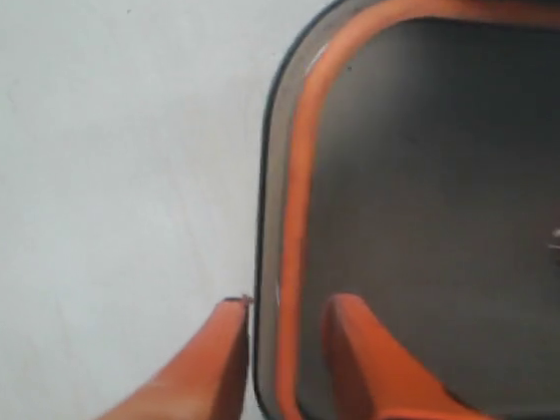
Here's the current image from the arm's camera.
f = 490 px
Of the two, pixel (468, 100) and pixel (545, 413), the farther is pixel (545, 413).
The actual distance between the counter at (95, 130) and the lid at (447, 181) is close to 12.8 centimetres.
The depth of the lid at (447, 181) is 18.1 centimetres.
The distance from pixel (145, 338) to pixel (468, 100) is 14.9 centimetres.
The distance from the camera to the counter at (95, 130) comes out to 17.6 centimetres.
